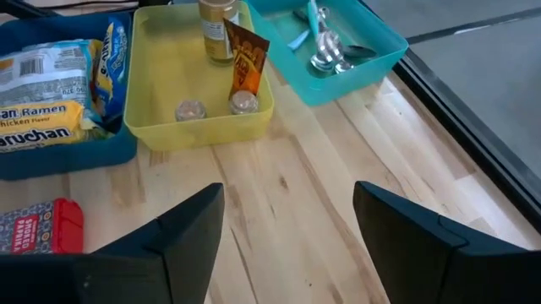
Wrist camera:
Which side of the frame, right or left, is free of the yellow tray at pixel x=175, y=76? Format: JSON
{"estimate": "right"}
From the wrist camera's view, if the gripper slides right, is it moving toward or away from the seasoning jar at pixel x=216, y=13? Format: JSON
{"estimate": "away from"}
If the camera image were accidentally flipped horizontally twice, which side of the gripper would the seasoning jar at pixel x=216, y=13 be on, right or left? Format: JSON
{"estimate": "left"}
